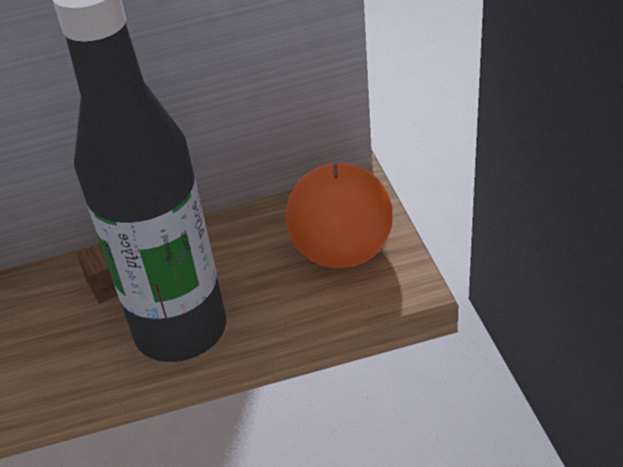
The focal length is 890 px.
- distance pixel (167,391) to the bottle at (140,191) (inches): 5.7
- distance pixel (65,320) to pixel (438,359) (inches): 38.7
- distance pixel (194,225) to pixel (512,122) (inches): 30.6
- distance pixel (283,141) to pixel (127,155) (inches): 7.7
- more remote of the bottle at (140,191) and pixel (283,141): pixel (283,141)
- depth of pixel (438,359) (inches): 58.0
